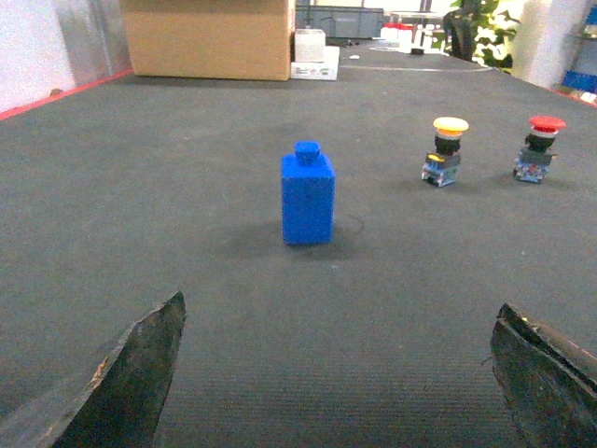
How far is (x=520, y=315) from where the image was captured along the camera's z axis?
0.089 meters

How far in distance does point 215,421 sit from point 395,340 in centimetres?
13.1

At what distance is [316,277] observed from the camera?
0.324 m

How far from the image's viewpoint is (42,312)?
285mm

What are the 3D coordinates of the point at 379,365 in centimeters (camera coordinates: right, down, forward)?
(4.8, 8.9, 25.4)

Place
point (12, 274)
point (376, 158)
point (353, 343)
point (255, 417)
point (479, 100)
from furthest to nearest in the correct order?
point (479, 100)
point (376, 158)
point (12, 274)
point (353, 343)
point (255, 417)

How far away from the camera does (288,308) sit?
293mm

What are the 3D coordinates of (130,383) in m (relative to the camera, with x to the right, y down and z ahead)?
(-0.035, 0.030, 0.075)

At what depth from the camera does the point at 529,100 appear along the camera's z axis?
38.81 inches

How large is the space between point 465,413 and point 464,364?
34mm

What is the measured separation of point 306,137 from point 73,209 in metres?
0.378

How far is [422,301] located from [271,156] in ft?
1.150

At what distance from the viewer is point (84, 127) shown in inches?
26.99

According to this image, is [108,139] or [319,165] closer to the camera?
[319,165]

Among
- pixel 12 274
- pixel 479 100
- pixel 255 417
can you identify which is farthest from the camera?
pixel 479 100

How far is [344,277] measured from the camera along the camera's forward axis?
1.066ft

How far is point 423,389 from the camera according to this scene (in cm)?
24.2

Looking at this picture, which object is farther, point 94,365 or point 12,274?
point 12,274

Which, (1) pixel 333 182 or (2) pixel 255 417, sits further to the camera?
(1) pixel 333 182

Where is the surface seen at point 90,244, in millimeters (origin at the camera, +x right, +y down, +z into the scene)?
(-208, 10, 361)

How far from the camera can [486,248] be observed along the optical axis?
367 millimetres

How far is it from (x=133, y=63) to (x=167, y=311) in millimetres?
1224

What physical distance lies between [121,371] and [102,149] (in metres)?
0.605
